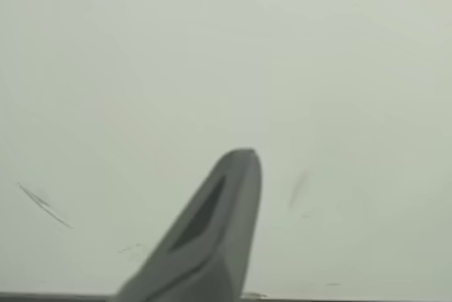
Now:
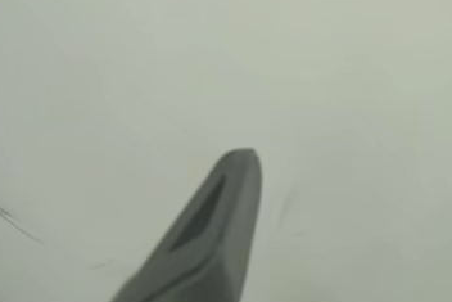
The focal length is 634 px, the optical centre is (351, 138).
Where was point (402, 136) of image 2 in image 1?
[398, 125]
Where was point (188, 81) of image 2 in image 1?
[212, 80]
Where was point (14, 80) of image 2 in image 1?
[57, 81]
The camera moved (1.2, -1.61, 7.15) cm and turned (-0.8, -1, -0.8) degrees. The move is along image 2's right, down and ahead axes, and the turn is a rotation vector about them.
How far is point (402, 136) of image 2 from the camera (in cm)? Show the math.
In image 1: (398, 125)
Lens distortion: small
Corrected for the turn = (398, 125) rotated by (0.8, 1, 0.8) degrees = (409, 117)
Shift in y = 117 - 136 = -19 px
Pixels from centre = 117 - 138 = -21 px
Depth = (focal length × move down - pixels from centre × move ahead) / shift = (634 × (-1.61) - (-21) × 7.15) / (-19) = (-1020.74 - (-150.15)) / (-19) = -870.59 / (-19) = 45.8 cm
